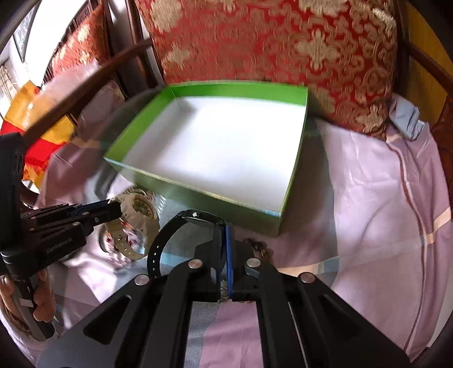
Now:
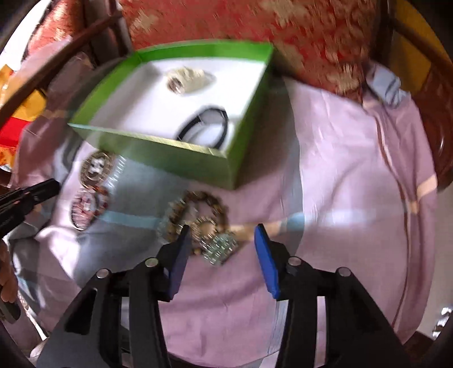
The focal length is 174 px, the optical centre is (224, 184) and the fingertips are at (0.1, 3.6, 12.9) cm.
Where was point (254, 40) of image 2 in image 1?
[289, 82]
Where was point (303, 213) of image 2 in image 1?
[338, 255]
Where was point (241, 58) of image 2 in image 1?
[279, 101]
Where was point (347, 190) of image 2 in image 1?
[374, 231]
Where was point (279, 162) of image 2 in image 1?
[316, 209]
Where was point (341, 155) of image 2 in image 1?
[369, 199]
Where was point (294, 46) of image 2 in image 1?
[326, 89]
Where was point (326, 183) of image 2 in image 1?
[357, 226]
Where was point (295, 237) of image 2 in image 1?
[330, 276]
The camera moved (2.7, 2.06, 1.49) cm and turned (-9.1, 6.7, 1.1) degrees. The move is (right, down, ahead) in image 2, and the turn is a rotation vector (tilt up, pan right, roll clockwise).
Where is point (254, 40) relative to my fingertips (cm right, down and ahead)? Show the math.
Match in image 1: (289, 82)
Lens distortion: too large to triangulate
Estimated depth ≈ 18.2 cm
Right of the camera ≈ 4.3 cm
Down from the camera ≈ -20.6 cm
From the fingertips = (right, down, depth) − fingertips = (4.3, -20.6, 18.2) − (0.1, 3.6, 12.9) = (4.2, -24.2, 5.3) cm
Between the fingers? no
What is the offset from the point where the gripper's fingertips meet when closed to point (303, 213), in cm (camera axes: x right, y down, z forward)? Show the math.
Match in image 1: (338, 255)
Lens distortion: too large to triangulate
Estimated depth ≈ 14.2 cm
Right of the camera ≈ 7.0 cm
Down from the camera ≈ 2.5 cm
From the fingertips = (right, down, depth) − fingertips = (7.0, 2.5, 14.2) − (0.1, 3.6, 12.9) = (6.9, -1.1, 1.3) cm
Between the fingers? no
